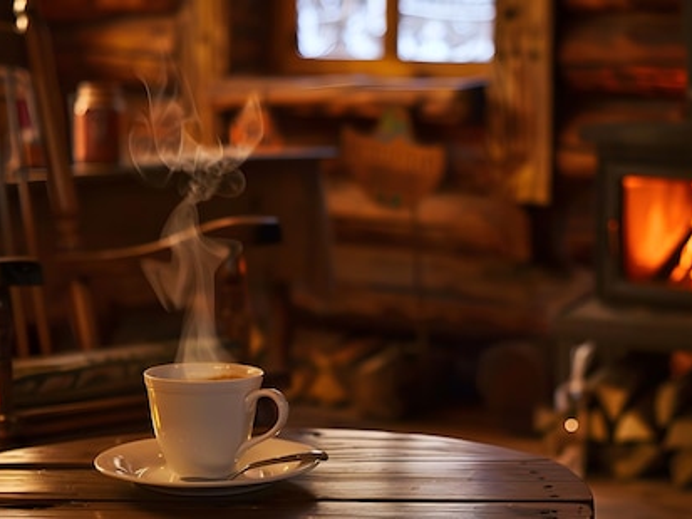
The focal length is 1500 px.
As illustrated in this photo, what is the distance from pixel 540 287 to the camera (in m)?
4.09

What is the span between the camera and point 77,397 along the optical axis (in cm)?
243

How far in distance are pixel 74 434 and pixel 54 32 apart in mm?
2775

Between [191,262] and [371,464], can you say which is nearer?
[371,464]

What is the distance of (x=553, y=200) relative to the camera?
4038 mm

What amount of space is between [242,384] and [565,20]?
2628mm

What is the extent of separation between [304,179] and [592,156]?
2.53 ft

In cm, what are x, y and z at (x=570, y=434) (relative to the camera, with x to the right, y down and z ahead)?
(55, 43, 370)

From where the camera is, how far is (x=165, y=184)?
353cm

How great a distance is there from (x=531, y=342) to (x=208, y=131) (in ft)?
3.80

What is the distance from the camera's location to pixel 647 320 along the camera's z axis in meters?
3.35

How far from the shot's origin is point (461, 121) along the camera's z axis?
4097mm

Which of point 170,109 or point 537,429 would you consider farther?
point 170,109

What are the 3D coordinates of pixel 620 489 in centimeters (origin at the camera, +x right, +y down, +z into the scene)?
(62, 52, 336)

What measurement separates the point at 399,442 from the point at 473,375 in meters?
2.62

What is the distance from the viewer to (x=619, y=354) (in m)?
3.61

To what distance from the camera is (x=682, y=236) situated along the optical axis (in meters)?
3.38

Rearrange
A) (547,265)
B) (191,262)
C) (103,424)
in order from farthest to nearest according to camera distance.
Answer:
1. (547,265)
2. (191,262)
3. (103,424)

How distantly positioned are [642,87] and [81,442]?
243 centimetres

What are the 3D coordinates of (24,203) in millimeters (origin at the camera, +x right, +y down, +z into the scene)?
(-613, -107, 2892)

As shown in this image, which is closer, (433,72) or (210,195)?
(210,195)

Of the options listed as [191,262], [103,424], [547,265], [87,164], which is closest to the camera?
[103,424]

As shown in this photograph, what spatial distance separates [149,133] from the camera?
4.45 meters
